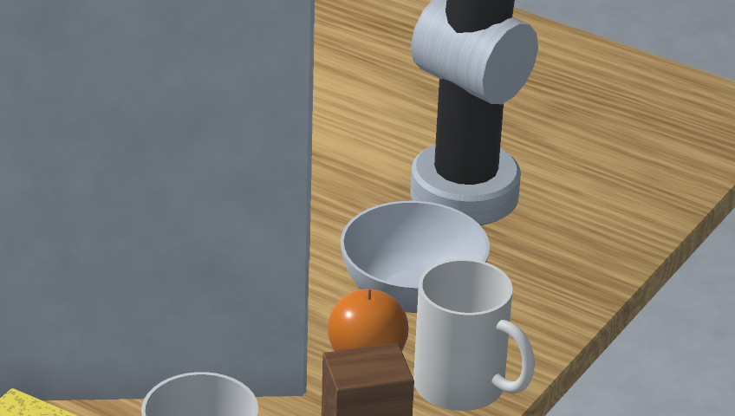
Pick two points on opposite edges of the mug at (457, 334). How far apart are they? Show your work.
Actual size ~ 9.4 cm
Endpoints: (416, 334), (525, 334)
Apparent size = 525 - 416 = 109 px
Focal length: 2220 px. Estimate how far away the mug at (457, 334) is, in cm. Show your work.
Depth = focal length * actual size / apparent size = 2220 * 9.4 / 109 = 191.4 cm
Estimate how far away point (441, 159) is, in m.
2.06
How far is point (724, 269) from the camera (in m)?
3.51
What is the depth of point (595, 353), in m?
1.94
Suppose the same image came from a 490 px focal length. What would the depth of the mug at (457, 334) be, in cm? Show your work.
Depth = focal length * actual size / apparent size = 490 * 9.4 / 109 = 42.3 cm
